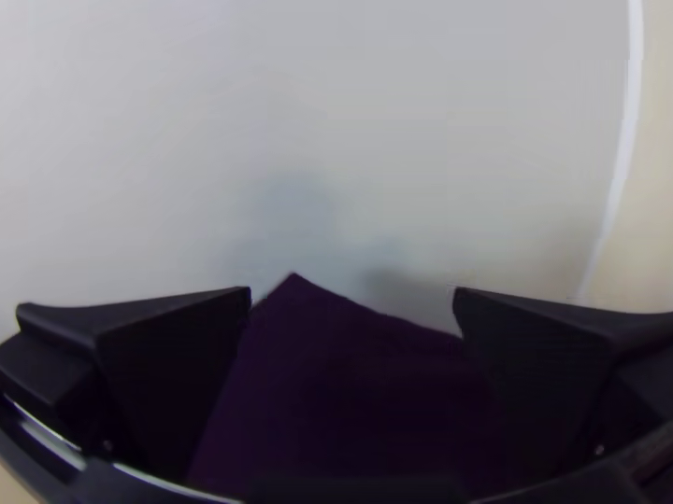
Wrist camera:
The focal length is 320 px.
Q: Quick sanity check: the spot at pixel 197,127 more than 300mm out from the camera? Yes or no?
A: No.
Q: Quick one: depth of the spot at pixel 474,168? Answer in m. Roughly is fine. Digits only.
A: 0.27
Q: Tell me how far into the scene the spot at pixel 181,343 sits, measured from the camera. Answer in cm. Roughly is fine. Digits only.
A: 7
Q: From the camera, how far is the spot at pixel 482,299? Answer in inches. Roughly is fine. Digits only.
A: 3
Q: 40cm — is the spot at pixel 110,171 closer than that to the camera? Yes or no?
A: Yes.
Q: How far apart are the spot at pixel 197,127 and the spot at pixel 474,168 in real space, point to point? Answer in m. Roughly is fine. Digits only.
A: 0.24
